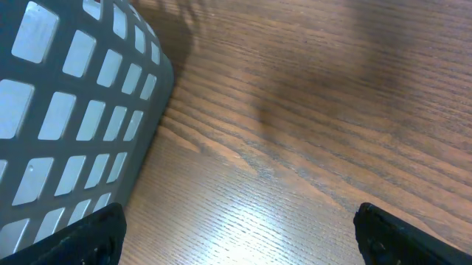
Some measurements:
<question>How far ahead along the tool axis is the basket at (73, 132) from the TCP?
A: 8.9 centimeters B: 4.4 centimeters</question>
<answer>B</answer>
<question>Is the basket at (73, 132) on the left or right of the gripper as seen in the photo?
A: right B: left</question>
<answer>B</answer>
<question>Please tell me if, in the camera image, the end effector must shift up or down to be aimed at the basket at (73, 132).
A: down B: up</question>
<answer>B</answer>
